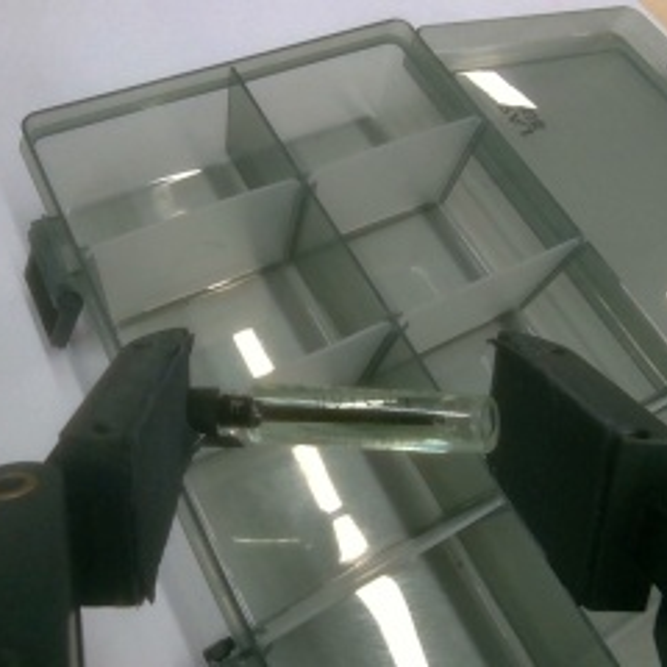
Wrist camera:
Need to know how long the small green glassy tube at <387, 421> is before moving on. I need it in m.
0.04
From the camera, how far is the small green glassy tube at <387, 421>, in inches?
3
